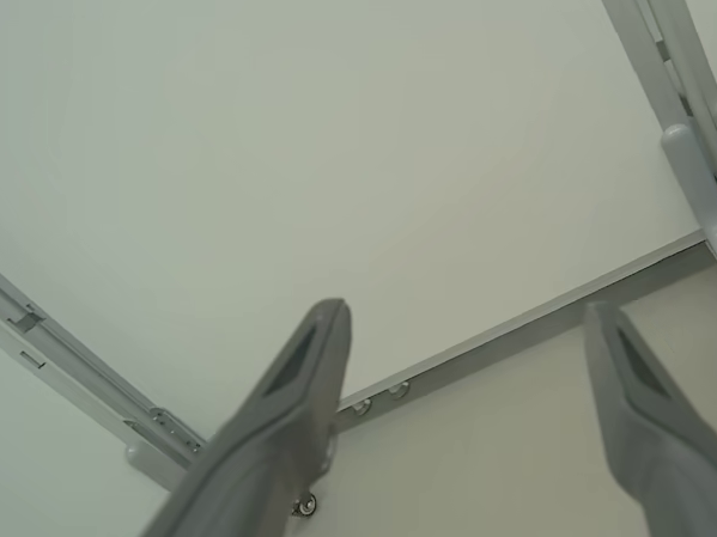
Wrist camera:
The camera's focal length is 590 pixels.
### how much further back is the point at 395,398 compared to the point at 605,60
40.8 cm.

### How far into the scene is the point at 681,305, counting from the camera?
76.8 cm.

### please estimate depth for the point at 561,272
81.9 cm.

